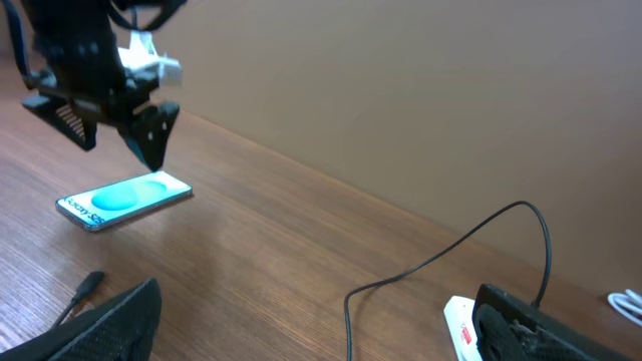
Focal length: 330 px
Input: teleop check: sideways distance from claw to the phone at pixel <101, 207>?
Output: Left: 25.1 centimeters
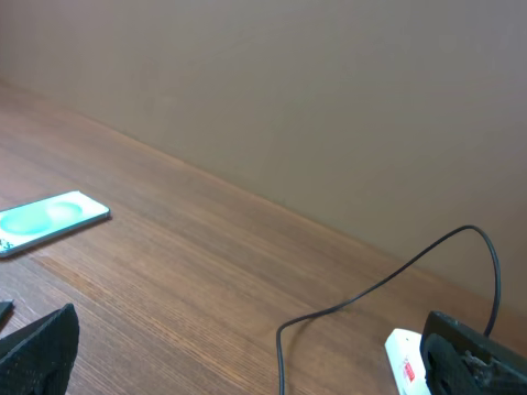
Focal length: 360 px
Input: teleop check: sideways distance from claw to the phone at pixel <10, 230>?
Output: Left: 25.5 centimeters
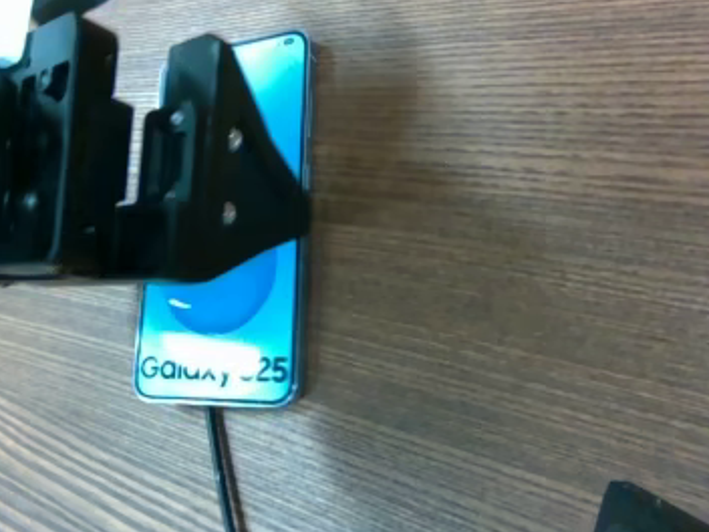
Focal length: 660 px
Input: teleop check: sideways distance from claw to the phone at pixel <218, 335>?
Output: Left: 2.4 centimeters
